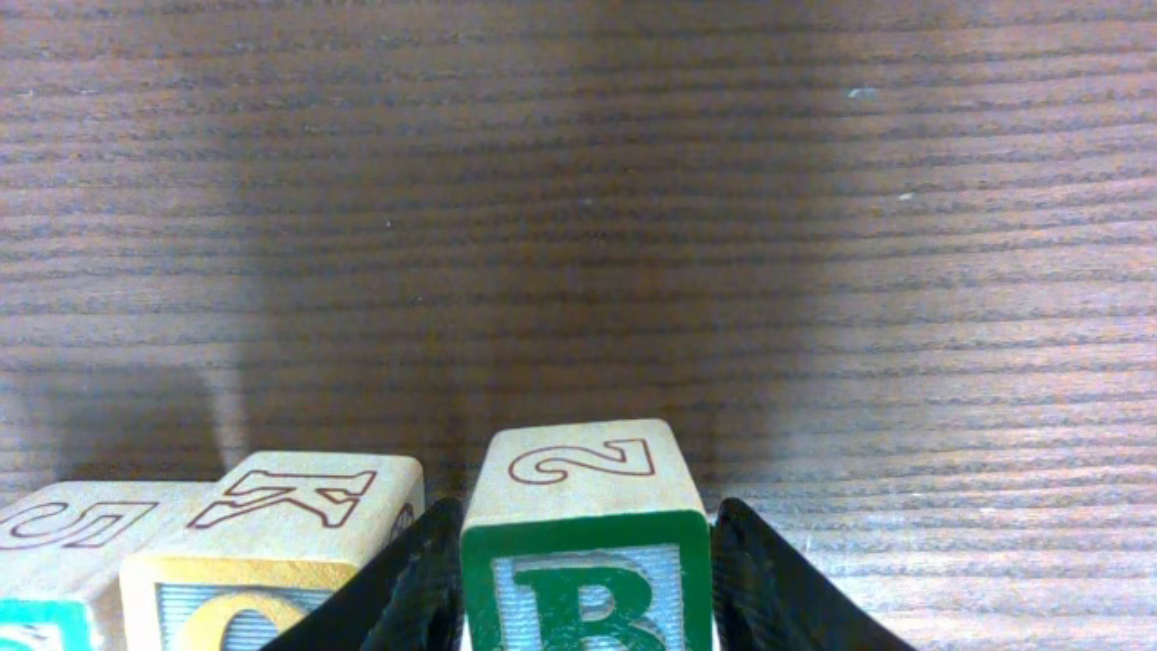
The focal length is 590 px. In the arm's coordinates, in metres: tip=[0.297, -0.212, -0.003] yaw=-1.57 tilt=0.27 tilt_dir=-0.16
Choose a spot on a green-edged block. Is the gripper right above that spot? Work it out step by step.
Green-edged block: pixel (49, 615)
Spot straight below the gripper: (576, 533)
Error right in the picture ~ -0.066 m
Error up in the picture ~ 0.002 m
Picture right, in the arm's axes = (cos(yaw), sin(yaw)) = (cos(-1.57), sin(-1.57)) = (0.001, -1.000)
Picture up, in the arm's axes = (-sin(yaw), cos(yaw)) = (1.000, 0.001)
Move = error right * picture right + error up * picture up = -0.066 * (0.001, -1.000) + 0.002 * (1.000, 0.001) = (0.002, 0.066) m
Target = tip + move = (0.297, -0.212) + (0.002, 0.066) = (0.299, -0.146) m
Length of the move = sqrt(0.002**2 + 0.066**2) = 0.066 m
Lined up (within 0.02 m)? 0.066 >= 0.02, so no
